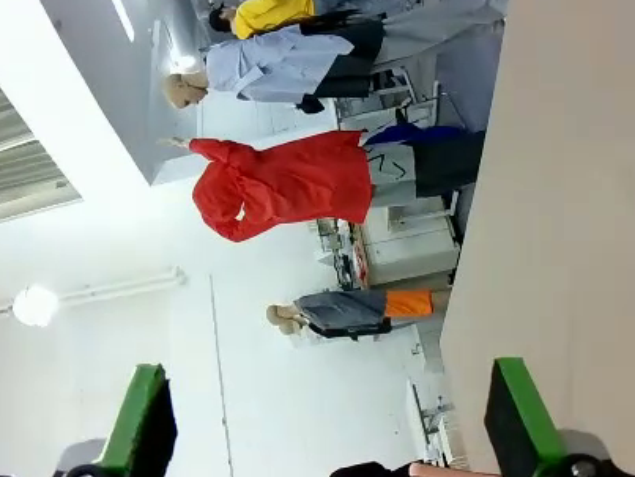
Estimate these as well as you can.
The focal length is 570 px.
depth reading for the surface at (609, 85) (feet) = 1.1
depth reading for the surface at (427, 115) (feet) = 13.8
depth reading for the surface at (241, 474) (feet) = 16.3
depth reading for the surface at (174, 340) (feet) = 18.2
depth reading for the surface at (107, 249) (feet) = 18.2
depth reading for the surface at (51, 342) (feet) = 16.8
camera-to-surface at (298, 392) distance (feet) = 17.7
